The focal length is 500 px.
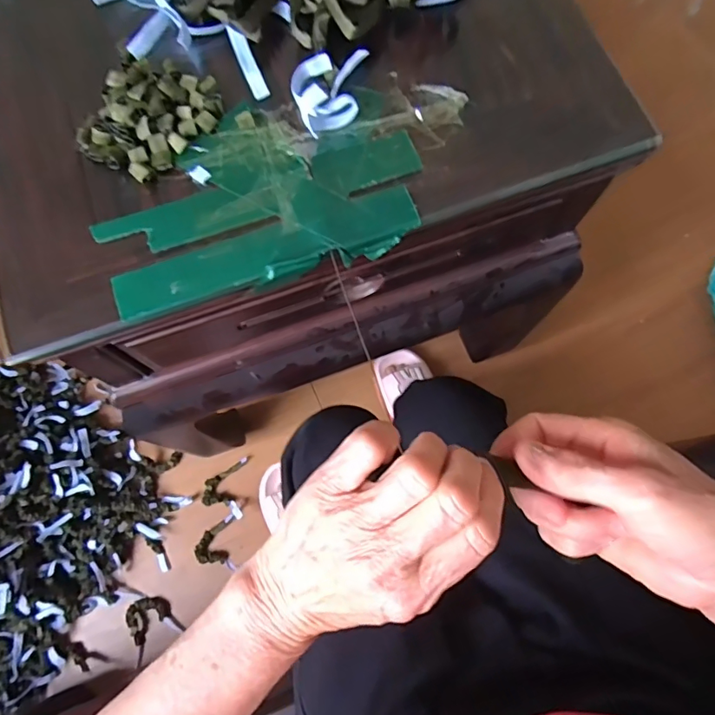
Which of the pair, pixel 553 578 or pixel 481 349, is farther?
pixel 481 349

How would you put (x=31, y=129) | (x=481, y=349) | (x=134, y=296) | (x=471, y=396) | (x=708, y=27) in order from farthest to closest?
(x=708, y=27), (x=481, y=349), (x=471, y=396), (x=31, y=129), (x=134, y=296)

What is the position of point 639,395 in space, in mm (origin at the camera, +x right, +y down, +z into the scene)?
(542, 73, 956)

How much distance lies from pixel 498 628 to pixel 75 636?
2.610 ft

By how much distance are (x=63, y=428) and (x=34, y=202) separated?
60.4cm

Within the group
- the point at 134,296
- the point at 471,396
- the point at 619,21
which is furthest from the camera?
the point at 619,21

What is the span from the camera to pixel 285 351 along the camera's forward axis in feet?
1.880

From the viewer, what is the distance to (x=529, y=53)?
1.478ft

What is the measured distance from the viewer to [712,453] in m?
0.657

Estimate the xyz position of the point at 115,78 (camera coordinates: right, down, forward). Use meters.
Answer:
(-0.204, -0.236, 0.420)

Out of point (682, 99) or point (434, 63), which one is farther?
point (682, 99)

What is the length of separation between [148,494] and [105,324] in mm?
617

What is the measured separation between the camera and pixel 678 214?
1.222 metres

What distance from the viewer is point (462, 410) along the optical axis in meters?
0.573

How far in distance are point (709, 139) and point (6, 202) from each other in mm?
1358

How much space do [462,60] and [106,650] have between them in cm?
101.0

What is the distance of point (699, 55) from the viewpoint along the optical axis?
1.084m

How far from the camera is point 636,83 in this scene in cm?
120.4

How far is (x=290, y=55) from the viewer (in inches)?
17.74

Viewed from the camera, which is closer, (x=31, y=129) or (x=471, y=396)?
(x=31, y=129)

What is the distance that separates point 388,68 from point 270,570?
0.425 metres

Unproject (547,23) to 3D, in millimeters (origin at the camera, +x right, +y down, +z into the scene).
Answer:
(173, -304, 453)

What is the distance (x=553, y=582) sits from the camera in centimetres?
39.2
